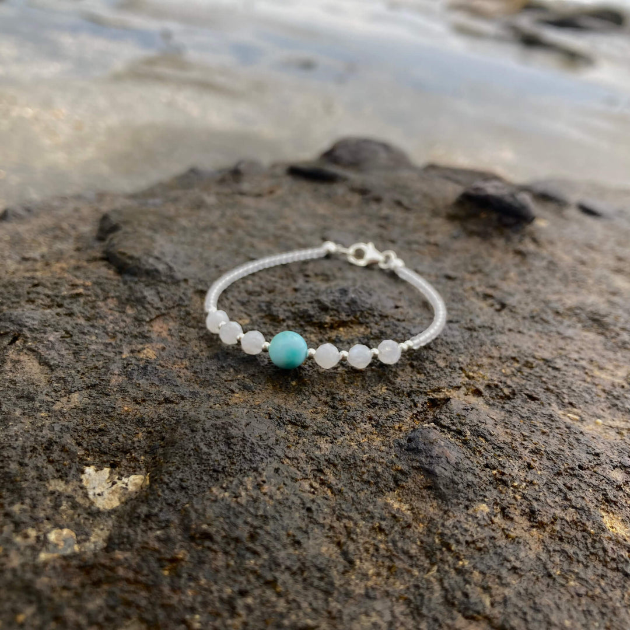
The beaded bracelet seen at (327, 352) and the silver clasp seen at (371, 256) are 1.9 inches apart.
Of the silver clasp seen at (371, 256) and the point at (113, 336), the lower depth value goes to the point at (113, 336).
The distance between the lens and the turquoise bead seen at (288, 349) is 8.1 inches.
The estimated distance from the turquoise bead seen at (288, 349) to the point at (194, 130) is 6.5 inches.
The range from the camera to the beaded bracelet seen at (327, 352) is 8.2 inches.
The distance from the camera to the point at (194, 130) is 13.3 inches.
